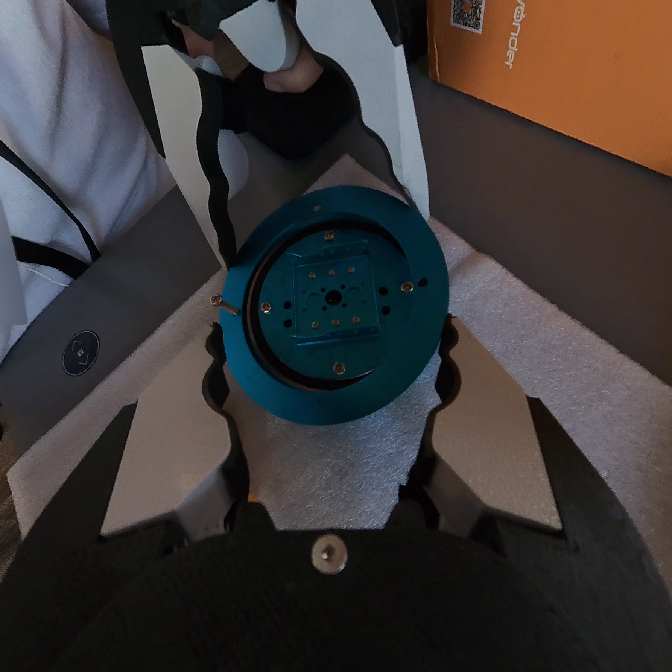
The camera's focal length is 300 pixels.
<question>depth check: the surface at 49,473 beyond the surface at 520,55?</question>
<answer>Yes</answer>
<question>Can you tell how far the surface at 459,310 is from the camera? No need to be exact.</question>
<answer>6 in</answer>
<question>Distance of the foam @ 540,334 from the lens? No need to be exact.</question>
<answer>6 in</answer>
